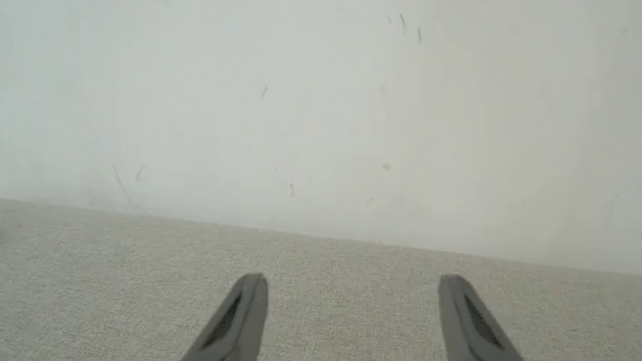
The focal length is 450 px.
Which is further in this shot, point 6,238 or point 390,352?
point 6,238

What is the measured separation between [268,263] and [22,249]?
0.766 ft

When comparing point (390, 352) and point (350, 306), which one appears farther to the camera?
point (350, 306)

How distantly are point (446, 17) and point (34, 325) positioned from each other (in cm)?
44.5

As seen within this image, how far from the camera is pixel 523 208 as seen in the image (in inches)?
20.18

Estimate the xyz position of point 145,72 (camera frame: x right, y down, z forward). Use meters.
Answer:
(-0.214, -0.130, 0.586)

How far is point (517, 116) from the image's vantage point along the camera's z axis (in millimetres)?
476

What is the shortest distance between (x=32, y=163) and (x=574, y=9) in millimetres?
734

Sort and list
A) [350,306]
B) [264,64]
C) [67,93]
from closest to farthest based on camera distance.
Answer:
[350,306], [264,64], [67,93]

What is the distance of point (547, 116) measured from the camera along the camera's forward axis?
1.532 feet

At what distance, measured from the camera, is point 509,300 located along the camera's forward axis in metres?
0.355

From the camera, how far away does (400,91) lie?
50.3 centimetres

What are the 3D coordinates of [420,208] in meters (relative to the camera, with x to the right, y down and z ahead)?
(0.122, 0.035, 0.551)

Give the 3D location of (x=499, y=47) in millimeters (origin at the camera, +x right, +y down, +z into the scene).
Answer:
(179, -133, 456)

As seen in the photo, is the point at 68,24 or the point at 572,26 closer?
the point at 572,26

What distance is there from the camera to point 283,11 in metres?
0.507

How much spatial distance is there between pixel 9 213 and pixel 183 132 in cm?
21.5

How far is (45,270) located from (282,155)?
28.2 cm

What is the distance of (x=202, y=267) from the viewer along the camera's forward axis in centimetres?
40.6

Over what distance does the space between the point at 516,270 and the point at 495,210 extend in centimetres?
13.4

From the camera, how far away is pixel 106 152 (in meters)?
0.654

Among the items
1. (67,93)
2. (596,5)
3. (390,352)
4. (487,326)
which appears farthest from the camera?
(67,93)

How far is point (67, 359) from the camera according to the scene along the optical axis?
29.6 centimetres
